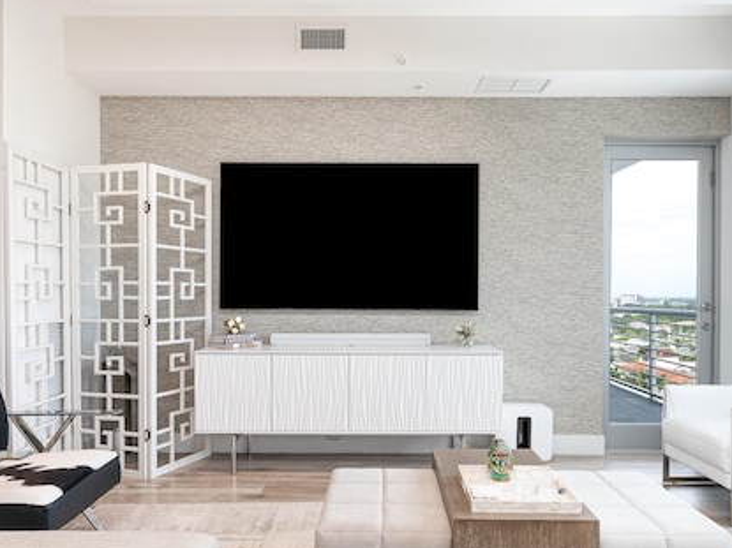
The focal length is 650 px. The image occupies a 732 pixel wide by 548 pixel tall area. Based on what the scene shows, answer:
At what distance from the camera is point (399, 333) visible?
4.48 m

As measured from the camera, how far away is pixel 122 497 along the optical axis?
3542mm

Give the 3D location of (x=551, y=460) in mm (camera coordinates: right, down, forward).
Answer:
(1249, 1262, 4298)

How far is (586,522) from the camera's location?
1890mm

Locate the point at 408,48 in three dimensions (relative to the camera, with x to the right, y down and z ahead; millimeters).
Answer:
(261, -1380, 4027)

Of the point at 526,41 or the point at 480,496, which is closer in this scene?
the point at 480,496

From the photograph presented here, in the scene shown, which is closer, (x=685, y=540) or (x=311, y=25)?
(x=685, y=540)

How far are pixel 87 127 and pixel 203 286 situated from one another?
50.9 inches

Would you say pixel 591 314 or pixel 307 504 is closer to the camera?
pixel 307 504

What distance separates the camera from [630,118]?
4.52 m

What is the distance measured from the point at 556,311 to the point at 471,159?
1.21 metres

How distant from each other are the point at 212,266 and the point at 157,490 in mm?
1560

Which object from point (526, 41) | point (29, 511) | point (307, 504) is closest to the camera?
point (29, 511)

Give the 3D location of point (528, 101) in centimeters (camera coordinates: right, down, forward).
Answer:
(113, -120, 453)

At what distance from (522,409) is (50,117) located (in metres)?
3.44

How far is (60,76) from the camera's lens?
406 centimetres

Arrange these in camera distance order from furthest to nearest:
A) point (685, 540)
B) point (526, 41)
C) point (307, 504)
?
point (526, 41)
point (307, 504)
point (685, 540)

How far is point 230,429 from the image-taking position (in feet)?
13.1

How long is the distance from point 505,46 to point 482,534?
3076 millimetres

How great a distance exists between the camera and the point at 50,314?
3885mm

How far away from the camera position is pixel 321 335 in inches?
175

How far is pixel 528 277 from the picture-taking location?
4506 mm

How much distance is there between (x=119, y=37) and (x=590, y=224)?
3.31m
